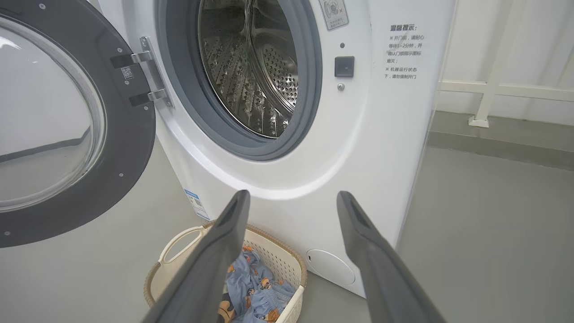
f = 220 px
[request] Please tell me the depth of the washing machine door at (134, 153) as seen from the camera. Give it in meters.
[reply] about 0.492 meters
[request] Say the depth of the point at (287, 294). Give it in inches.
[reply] about 17.5 inches
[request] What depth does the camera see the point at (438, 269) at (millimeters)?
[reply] about 522 millimeters
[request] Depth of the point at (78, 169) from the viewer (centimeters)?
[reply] about 44.7 centimeters
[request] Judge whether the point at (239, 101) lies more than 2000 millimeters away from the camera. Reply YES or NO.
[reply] NO
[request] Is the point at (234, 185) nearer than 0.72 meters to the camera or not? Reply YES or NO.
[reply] YES
